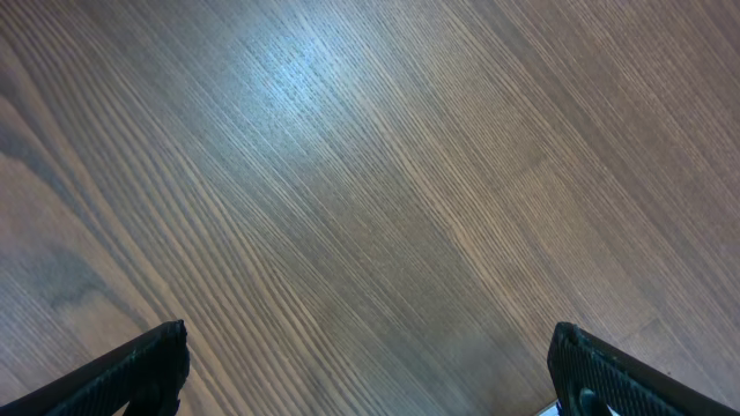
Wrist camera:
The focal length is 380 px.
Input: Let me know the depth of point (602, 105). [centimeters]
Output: I'd say 29.7 centimetres.
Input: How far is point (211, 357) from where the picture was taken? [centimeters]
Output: The camera is 28.6 centimetres from point (211, 357).
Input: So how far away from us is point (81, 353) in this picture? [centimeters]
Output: 28.0 centimetres from the camera.
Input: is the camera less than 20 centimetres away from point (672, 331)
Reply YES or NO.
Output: NO
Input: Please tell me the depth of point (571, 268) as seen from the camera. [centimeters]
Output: It's 30.0 centimetres away.
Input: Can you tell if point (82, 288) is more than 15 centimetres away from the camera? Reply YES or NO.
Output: YES
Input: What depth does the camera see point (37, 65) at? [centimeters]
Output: Looks like 27.1 centimetres.
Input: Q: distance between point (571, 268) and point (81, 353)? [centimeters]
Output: 38.5 centimetres
